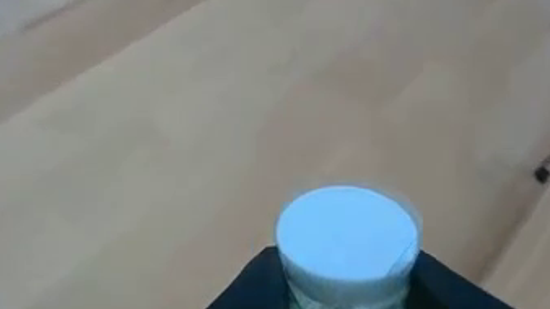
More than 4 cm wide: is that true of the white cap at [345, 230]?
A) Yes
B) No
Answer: B)
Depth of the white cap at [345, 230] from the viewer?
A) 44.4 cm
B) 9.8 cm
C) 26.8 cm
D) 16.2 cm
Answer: B)
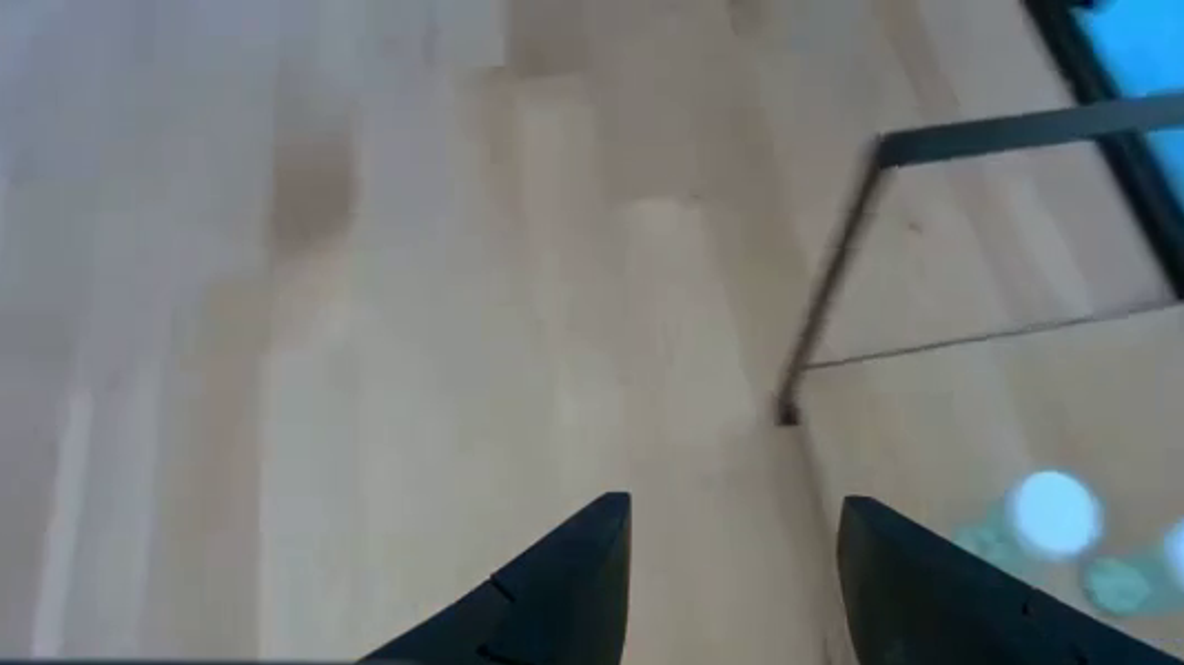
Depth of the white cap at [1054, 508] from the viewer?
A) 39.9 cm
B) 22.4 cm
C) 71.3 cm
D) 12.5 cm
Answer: B)
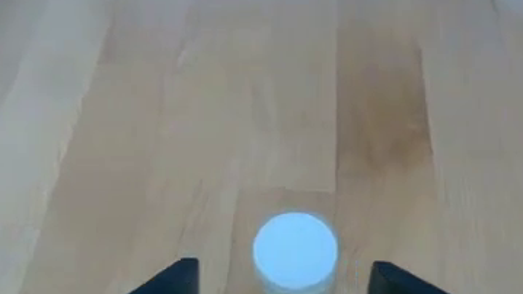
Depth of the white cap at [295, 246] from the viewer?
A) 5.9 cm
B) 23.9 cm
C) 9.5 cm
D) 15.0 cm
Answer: D)
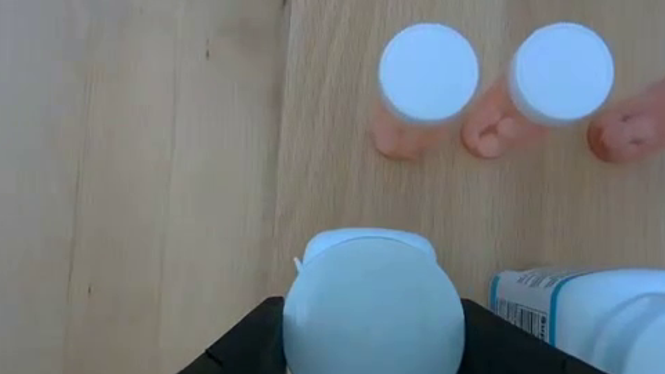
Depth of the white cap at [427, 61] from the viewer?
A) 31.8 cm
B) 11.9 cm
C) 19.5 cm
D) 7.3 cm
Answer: B)
